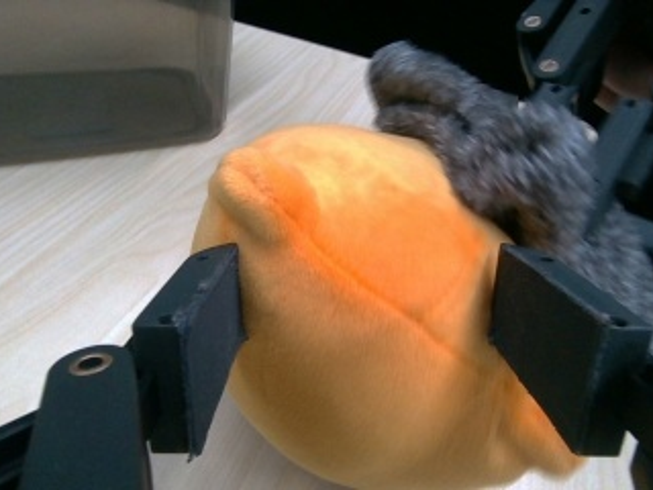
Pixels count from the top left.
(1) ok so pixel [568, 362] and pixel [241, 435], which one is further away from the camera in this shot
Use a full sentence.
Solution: For pixel [568, 362] versus pixel [241, 435], the deeper object is pixel [241, 435].
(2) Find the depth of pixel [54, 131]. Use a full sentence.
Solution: The depth of pixel [54, 131] is 0.261 m.
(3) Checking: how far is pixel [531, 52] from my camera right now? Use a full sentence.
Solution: From the viewpoint of this photo, pixel [531, 52] is 0.156 m away.
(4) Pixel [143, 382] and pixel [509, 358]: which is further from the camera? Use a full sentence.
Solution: Depth comparison of pixel [143, 382] and pixel [509, 358]: the farther is pixel [509, 358].
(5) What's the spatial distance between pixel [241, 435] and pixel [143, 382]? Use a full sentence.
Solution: distance from pixel [241, 435] to pixel [143, 382] is roughly 0.117 m
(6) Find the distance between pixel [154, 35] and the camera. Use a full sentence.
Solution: From where the picture was taken, pixel [154, 35] is about 0.245 m away.
